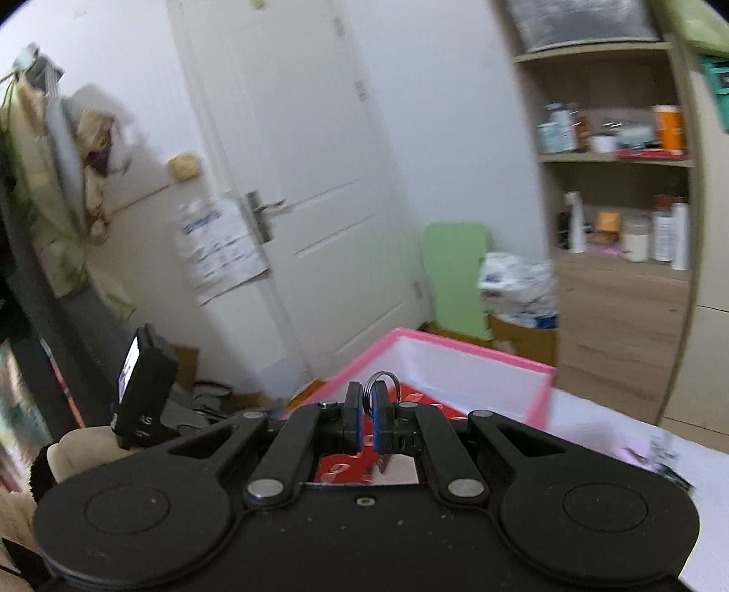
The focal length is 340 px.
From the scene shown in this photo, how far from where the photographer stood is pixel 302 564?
0.040 meters

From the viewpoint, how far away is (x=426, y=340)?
0.390m

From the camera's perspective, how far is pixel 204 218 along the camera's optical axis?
1.045 meters

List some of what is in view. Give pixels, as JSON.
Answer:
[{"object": "metal key ring", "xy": [382, 381]}]

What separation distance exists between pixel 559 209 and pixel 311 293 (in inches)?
38.92

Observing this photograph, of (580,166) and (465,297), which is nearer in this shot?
(580,166)

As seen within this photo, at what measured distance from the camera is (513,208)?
4.119 ft

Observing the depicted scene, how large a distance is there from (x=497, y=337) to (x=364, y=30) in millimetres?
1574

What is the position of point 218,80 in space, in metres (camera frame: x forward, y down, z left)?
(0.942, -0.869, 0.533)

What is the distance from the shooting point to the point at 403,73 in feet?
3.988

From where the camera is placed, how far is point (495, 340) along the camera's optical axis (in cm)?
144.5

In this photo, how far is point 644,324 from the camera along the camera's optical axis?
735 mm

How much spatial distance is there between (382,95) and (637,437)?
5.293ft

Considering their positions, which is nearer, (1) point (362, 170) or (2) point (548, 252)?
(2) point (548, 252)

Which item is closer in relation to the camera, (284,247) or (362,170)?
(284,247)

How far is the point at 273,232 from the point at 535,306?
1.034 meters

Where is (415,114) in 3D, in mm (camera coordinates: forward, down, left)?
(1314, -903, -232)

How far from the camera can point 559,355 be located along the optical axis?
3.417 ft
